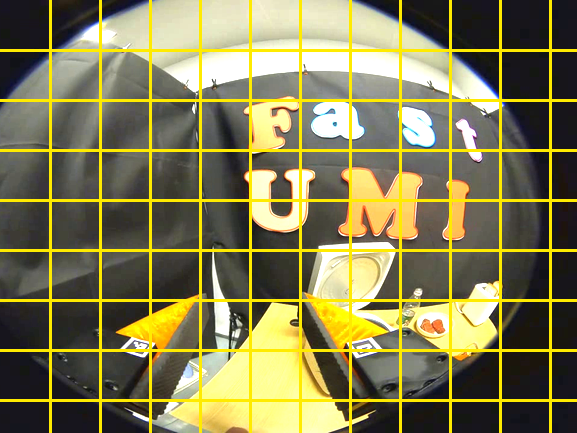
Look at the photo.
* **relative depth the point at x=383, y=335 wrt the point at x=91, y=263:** -8 inches
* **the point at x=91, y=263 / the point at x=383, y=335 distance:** 23 inches
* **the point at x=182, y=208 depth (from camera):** 28 inches
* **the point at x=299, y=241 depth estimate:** 33 inches
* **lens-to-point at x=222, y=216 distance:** 36 inches
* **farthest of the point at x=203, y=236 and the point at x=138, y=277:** the point at x=203, y=236
